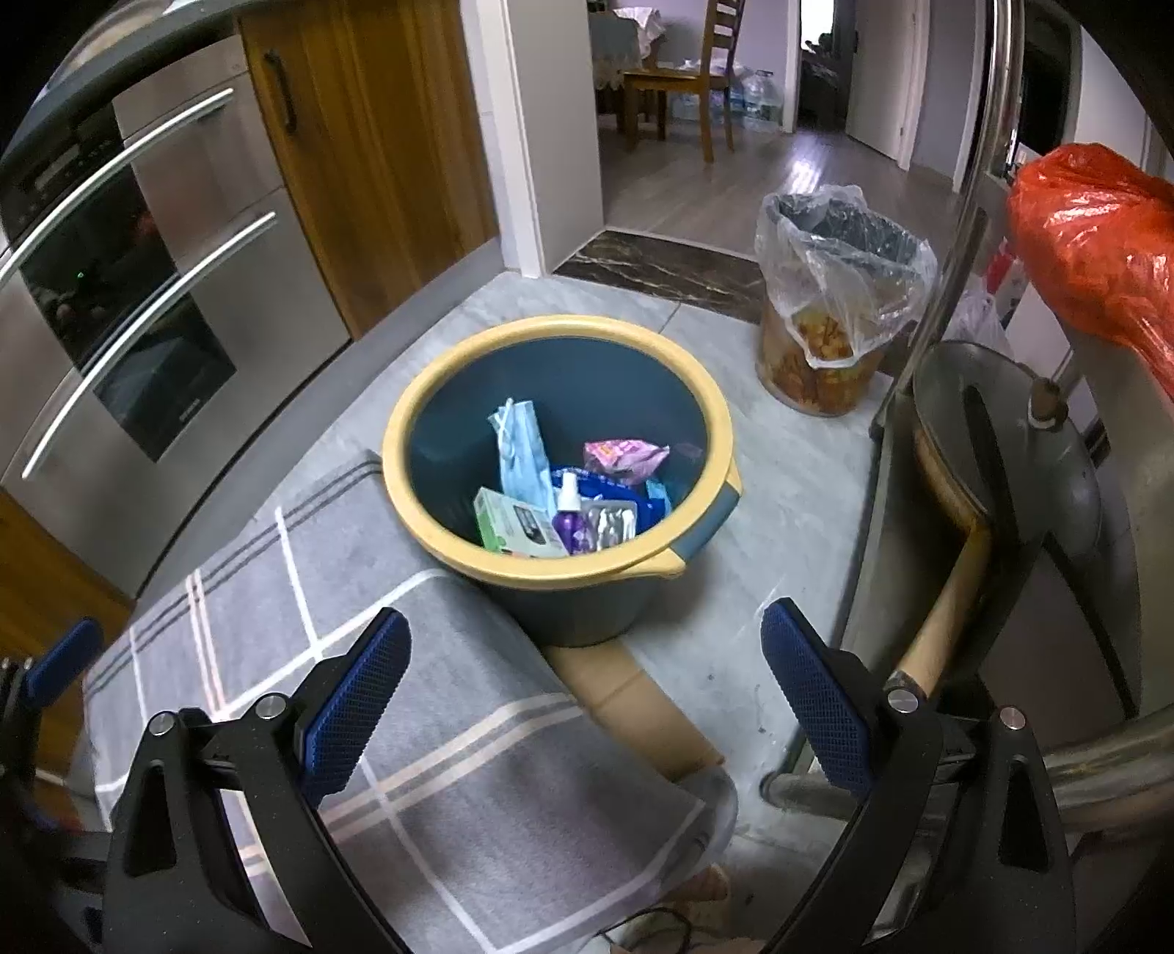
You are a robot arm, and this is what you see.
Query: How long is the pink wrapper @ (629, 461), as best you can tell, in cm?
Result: 7.2 centimetres
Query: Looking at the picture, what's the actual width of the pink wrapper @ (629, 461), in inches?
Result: 1.7 inches
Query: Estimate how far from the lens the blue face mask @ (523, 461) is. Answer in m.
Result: 0.439 metres
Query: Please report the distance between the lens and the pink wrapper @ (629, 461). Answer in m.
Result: 0.407 metres
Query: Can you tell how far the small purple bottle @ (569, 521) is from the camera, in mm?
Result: 430 millimetres
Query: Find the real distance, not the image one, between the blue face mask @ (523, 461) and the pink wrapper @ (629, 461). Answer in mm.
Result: 106 millimetres
